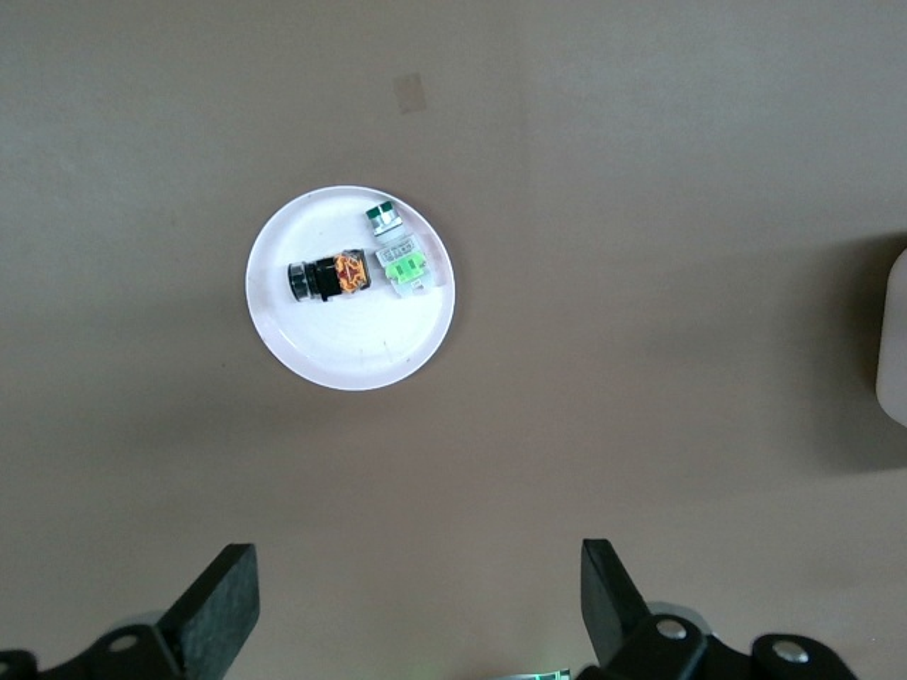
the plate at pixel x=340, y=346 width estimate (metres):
0.186
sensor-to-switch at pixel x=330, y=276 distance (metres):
0.473
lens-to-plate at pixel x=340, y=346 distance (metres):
0.516
